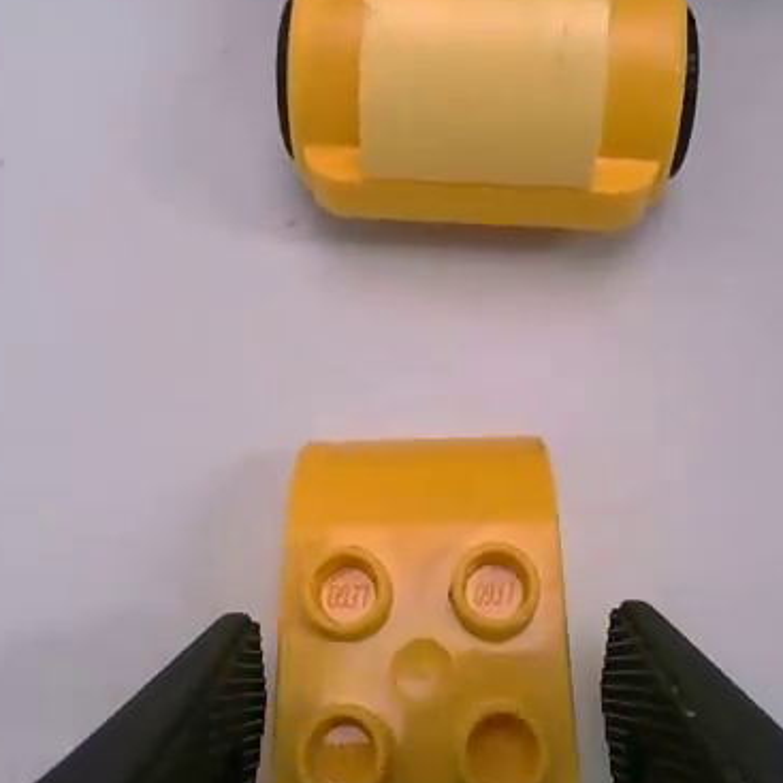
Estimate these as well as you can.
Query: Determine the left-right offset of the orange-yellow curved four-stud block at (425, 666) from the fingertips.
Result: 0.001m left.
